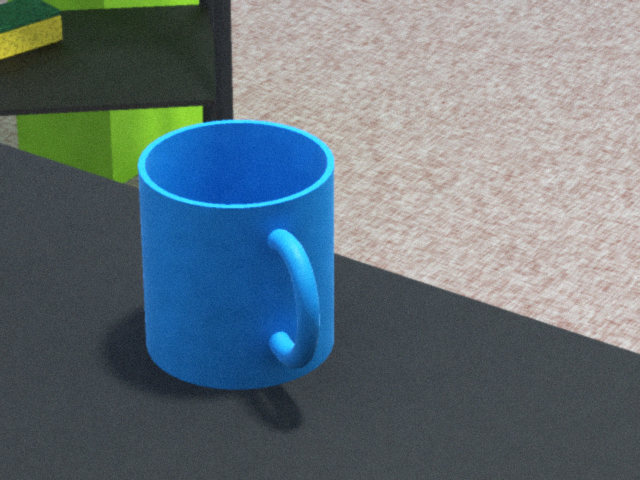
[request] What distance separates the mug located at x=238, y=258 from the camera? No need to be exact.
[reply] ~97 centimetres
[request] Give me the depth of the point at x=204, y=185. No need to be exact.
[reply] ~105 centimetres
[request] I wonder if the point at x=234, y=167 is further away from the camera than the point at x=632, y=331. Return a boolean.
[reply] false
